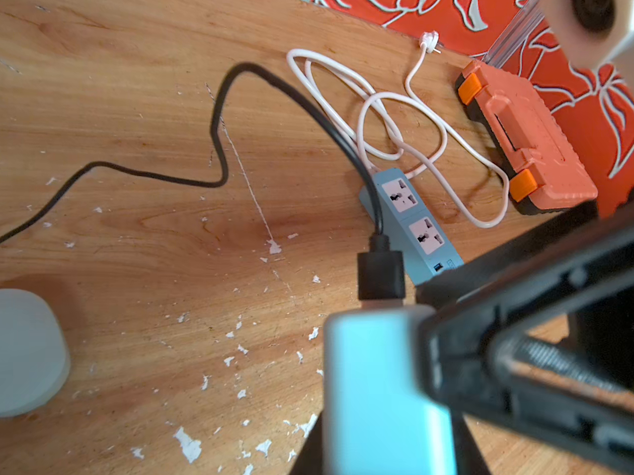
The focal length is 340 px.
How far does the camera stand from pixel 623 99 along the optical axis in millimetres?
507

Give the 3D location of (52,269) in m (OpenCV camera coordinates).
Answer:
(-0.157, 0.018, 0.248)

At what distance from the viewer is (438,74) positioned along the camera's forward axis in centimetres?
57.1

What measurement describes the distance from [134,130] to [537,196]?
48.3 centimetres

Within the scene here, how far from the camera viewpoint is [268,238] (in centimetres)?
30.8

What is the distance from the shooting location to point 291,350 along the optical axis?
0.270m

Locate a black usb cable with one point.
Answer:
[217,122]

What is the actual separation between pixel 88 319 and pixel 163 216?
0.080 m

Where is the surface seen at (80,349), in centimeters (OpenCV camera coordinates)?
(-13.4, 6.1, 23.3)

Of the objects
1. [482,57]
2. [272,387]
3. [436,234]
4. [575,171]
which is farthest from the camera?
[482,57]

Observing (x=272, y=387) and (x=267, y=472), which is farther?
(x=272, y=387)

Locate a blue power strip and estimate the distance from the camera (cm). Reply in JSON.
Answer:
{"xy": [414, 225], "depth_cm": 33.4}

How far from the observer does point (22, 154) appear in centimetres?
27.5

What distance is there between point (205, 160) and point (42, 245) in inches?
4.78

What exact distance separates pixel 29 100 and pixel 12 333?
17.3 centimetres

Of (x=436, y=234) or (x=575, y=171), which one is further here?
(x=575, y=171)

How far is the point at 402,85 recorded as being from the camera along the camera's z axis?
0.509 metres

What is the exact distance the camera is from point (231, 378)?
249mm

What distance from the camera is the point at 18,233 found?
0.828 feet
